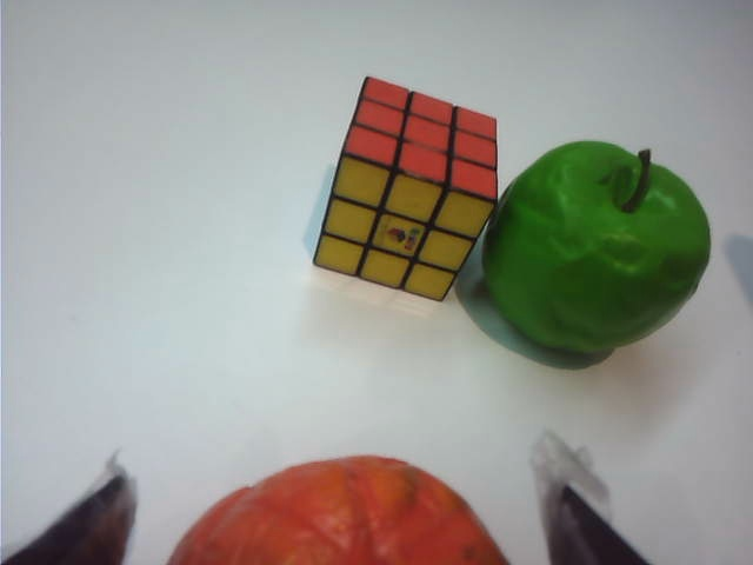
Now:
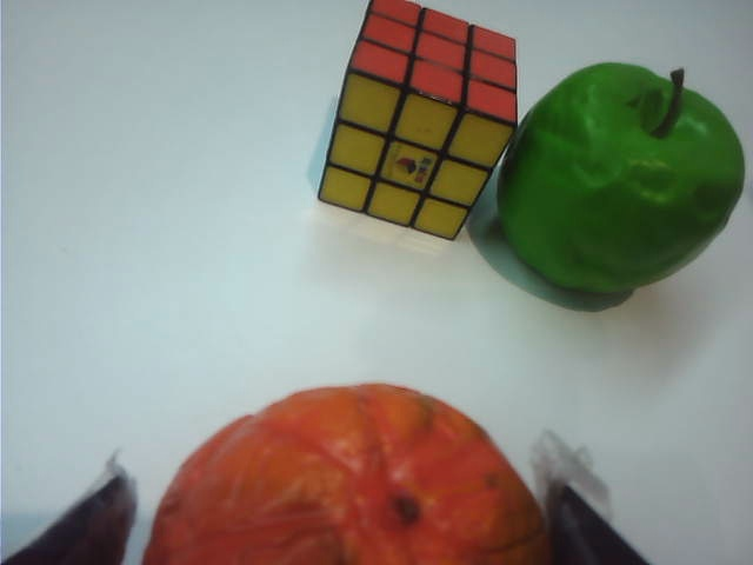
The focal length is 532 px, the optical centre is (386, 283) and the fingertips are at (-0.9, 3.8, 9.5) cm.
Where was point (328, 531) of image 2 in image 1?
out of view
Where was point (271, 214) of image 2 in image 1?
[269, 279]
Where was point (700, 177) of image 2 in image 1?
[667, 249]
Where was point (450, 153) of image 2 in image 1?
[436, 225]
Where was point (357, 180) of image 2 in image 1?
[350, 248]
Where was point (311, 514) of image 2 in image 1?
out of view
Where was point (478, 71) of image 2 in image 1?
[461, 151]
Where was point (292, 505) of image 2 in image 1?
out of view
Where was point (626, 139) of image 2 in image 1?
[598, 214]
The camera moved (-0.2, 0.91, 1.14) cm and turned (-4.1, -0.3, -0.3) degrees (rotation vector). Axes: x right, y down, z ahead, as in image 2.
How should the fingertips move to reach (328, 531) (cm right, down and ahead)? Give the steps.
Same point in image 1: out of view, so can't triangulate
Depth by eye ≈ 8.3 cm
Right of the camera = (x − centre x) × depth ÷ focal length = (328 − 386) × 8.3 ÷ 532 = -0.9 cm
Down from the camera = (y − centre y) × depth ÷ focal length = (531 − 283) × 8.3 ÷ 532 = 3.9 cm
Offset = (right, down, depth) − fingertips = (-0.9, 3.9, 8.3) − (-0.9, 3.8, 9.5) = (0.0, 0.1, -1.2) cm
If I closed now, would that point be between the fingertips? yes
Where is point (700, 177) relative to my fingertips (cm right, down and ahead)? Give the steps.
Same point in image 1: (667, 249)
Lens distortion: small
Without the rotation = (667, 249) rotated by (4.1, 0.3, 0.3) degrees = (673, 212)
Disparity in y = 212 − 177 = 35 px
Pixels from centre = 212 − 283 = -71 px
Depth = (focal length × move down − pixels from centre × move ahead) ÷ disparity = (532 × 0.91 − (-71) × 1.14) ÷ 35 = (484.12 − (-80.94)) ÷ 35 = 565.06 ÷ 35 = 16.1 cm
Right of the camera = (x − centre x) × depth ÷ focal length = (700 − 386) × 16.1 ÷ 532 = 9.5 cm
Down from the camera = (y − centre y) × depth ÷ focal length = (177 − 283) × 16.1 ÷ 532 = -3.2 cm
Offset = (right, down, depth) − fingertips = (9.5, -3.2, 16.1) − (-0.9, 3.8, 9.5) = (10.4, -7.0, 6.6) cm
If I closed now, would that point be between the fingertips? no
